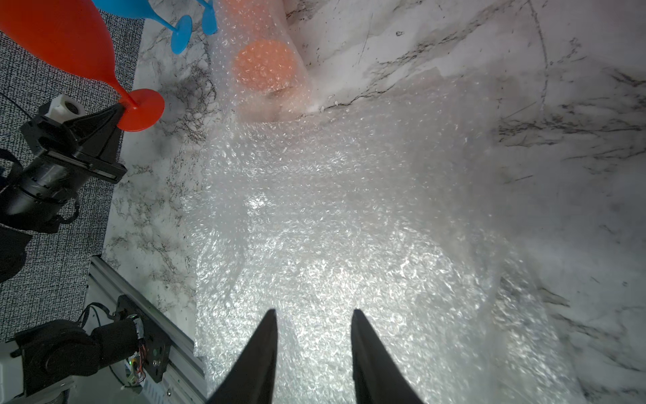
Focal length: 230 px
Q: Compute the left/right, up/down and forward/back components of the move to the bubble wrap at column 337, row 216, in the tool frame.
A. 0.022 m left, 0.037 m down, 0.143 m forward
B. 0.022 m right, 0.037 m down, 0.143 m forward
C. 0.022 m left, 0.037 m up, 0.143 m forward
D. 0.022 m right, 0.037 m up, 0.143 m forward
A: B
